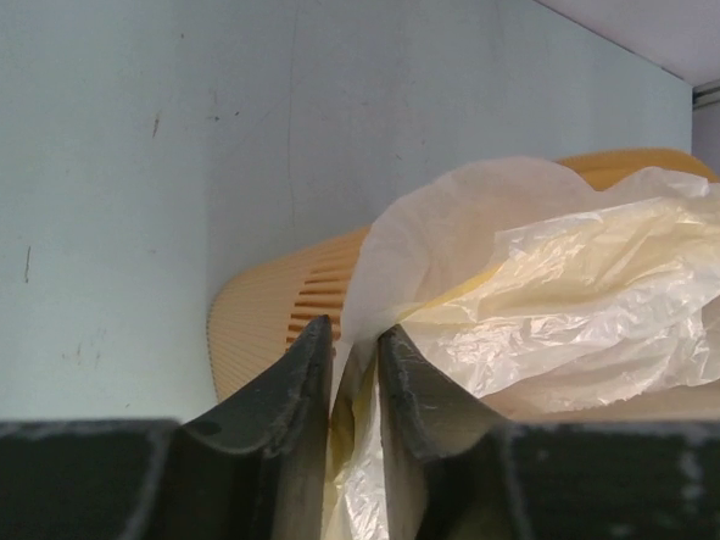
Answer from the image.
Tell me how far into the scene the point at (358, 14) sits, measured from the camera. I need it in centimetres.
~52 centimetres
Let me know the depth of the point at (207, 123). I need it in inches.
~17 inches
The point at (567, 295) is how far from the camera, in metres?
~0.19 metres
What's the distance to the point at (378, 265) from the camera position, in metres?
~0.15 metres
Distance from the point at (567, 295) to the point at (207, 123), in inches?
~14 inches
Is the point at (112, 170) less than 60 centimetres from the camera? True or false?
true
